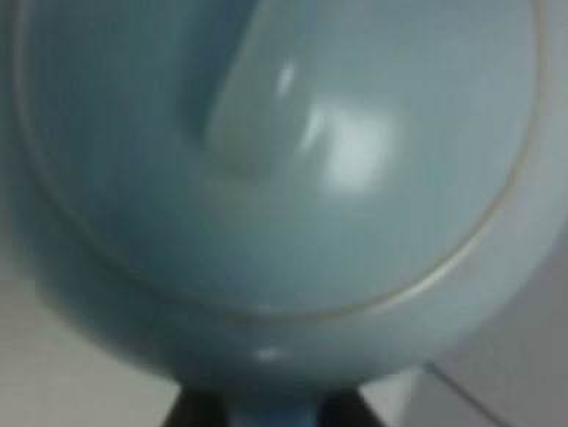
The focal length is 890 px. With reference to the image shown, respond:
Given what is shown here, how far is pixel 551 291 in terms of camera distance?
39.3 cm

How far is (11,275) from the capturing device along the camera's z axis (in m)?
0.231

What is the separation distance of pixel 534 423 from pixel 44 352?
24.4cm

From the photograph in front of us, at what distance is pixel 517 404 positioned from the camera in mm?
414

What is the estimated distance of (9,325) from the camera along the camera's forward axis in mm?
240

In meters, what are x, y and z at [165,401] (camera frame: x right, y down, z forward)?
(-0.038, 0.061, 0.291)

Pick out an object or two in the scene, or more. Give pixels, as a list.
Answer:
- teapot [266,88]

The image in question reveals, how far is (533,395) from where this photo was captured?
1.340 feet

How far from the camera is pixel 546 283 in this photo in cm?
39.3

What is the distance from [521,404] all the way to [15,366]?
0.247 metres

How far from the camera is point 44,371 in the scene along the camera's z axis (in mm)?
256

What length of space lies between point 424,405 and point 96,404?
0.201 m

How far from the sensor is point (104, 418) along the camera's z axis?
0.916ft

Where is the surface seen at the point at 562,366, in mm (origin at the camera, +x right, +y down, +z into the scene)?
(119, 65, 398)
